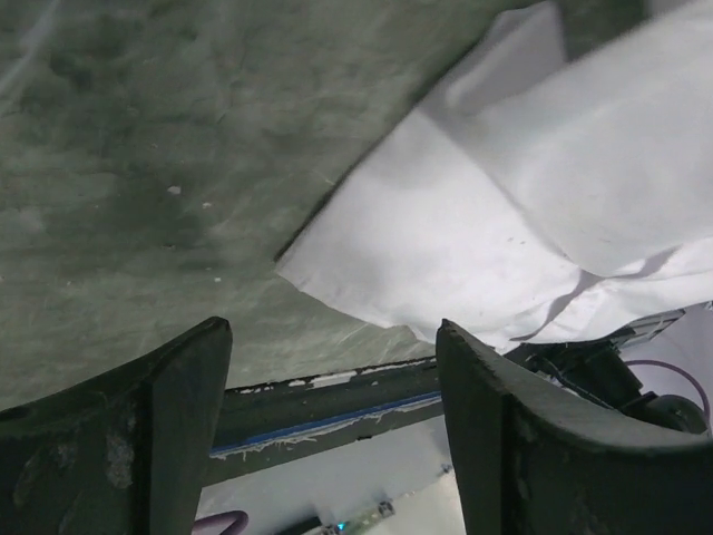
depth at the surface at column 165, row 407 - 9.8 cm
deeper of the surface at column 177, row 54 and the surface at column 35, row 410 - The surface at column 177, row 54
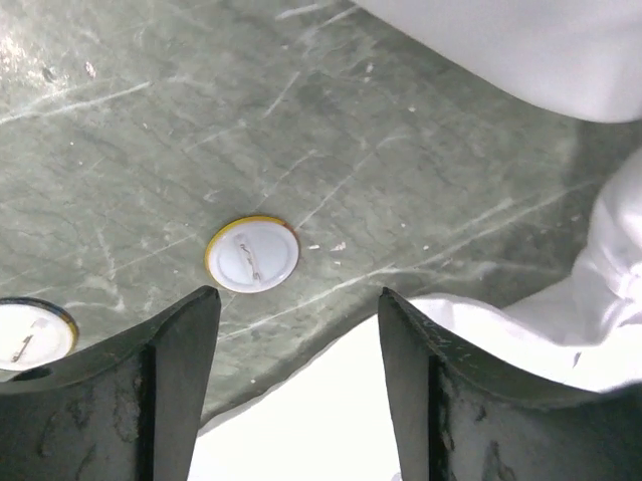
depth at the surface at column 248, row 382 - 25.1 cm
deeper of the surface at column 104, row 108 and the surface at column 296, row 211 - The surface at column 296, row 211
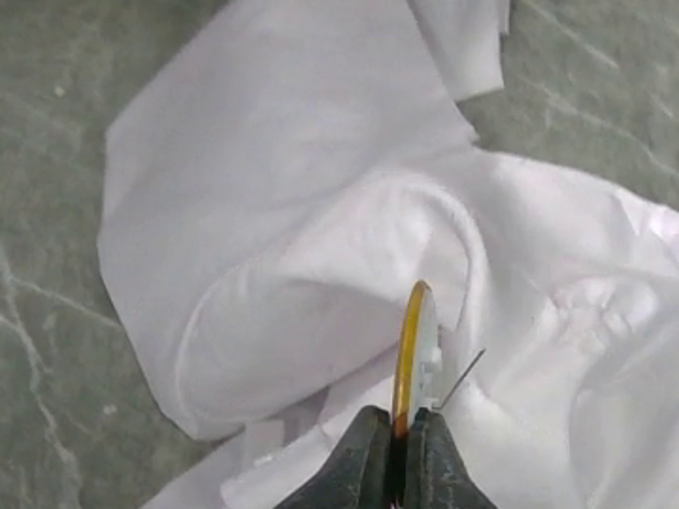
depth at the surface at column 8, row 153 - 43.7 cm
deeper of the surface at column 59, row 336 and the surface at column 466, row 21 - The surface at column 466, row 21
